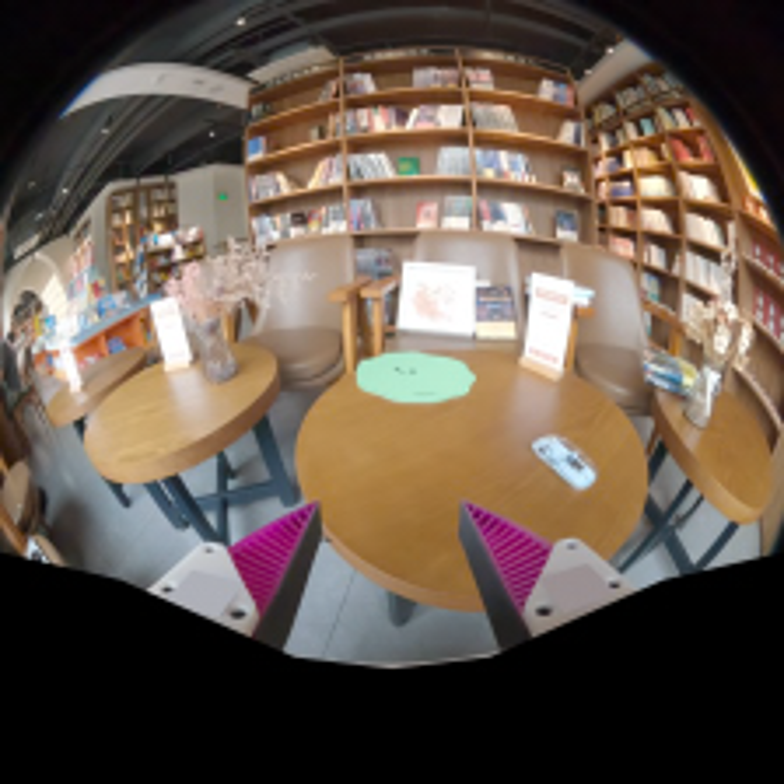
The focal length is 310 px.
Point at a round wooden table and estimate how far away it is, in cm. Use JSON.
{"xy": [421, 474], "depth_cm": 39.8}
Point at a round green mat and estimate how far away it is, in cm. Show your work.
Position in the image: (414, 376)
Edges: (358, 378), (474, 378)
Apparent span = 474 - 358 = 116 px
Real span ≈ 24.2 cm
Depth = focal length · real span / apparent span = 310 · 24.2 / 116 = 64.7 cm
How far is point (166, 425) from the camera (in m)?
0.487
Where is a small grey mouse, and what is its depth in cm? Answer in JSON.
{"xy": [565, 460], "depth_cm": 37.8}
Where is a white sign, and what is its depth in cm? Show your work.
Position in the image: (439, 302)
Edges: (400, 299), (474, 299)
Apparent span = 474 - 400 = 74 px
Real span ≈ 29.2 cm
Depth = focal length · real span / apparent span = 310 · 29.2 / 74 = 122.3 cm
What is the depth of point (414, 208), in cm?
205.4
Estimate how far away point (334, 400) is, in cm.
56.9
